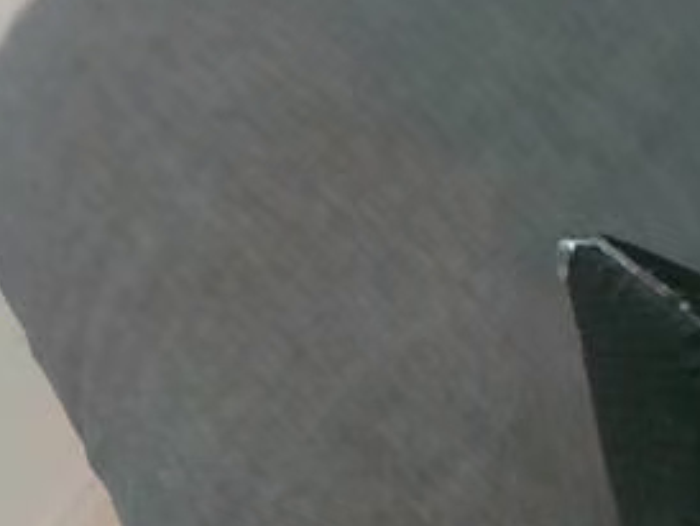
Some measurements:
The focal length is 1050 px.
Depth to point (x=154, y=246), please. (in centimetres) Answer in JSON. Answer: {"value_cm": 22.3}
depth check: point (x=210, y=141) vs point (x=522, y=233), which is farther
Answer in JSON. Answer: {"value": "point (x=210, y=141)"}
Let me check the distance from point (x=274, y=70) to point (x=634, y=174). (in centimetres) Answer in JSON. Answer: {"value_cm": 7.7}
For this image, is point (x=274, y=70) less than 14 centimeters away from the camera? Answer in JSON. Answer: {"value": false}
Camera-to-point (x=634, y=174) range? (in centimetres) Answer in JSON. Answer: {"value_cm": 17.7}
